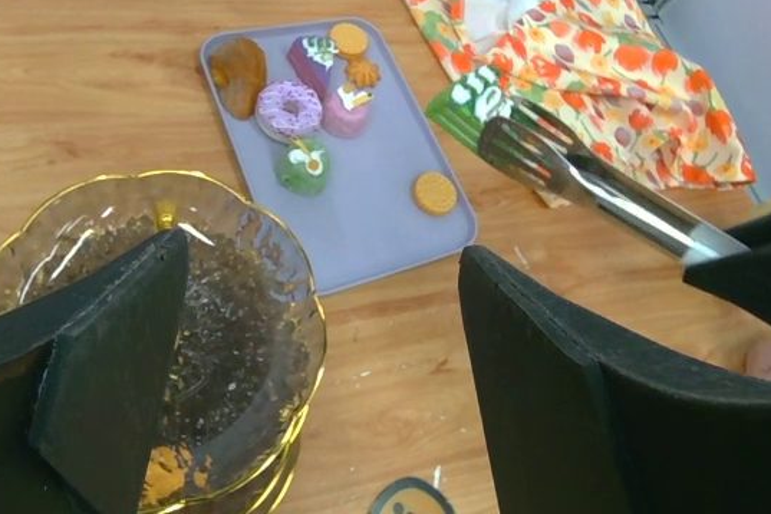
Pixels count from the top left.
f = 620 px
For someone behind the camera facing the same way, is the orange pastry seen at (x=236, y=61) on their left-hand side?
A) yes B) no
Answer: A
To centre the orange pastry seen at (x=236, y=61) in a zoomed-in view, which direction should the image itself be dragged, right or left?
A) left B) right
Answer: B
